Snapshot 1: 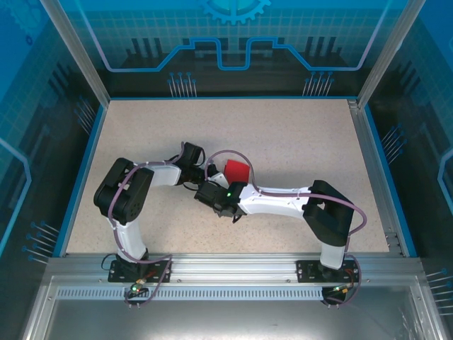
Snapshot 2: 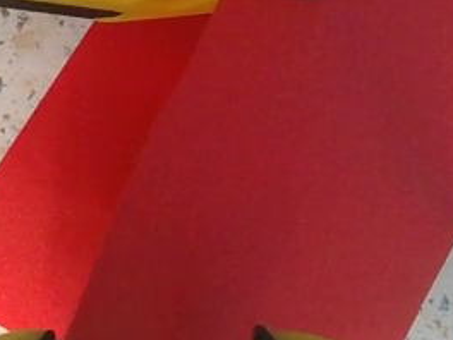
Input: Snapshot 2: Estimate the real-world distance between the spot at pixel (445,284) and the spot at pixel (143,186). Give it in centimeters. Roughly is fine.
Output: 10 cm
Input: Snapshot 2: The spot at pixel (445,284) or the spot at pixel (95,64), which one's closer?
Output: the spot at pixel (95,64)
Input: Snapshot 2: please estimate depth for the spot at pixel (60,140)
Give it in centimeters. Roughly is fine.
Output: 14 cm
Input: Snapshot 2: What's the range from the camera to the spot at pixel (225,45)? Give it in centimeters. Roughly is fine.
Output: 10 cm
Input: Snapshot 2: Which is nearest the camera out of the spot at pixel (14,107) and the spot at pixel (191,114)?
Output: the spot at pixel (191,114)
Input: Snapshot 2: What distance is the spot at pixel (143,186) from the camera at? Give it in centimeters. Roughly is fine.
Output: 10 cm
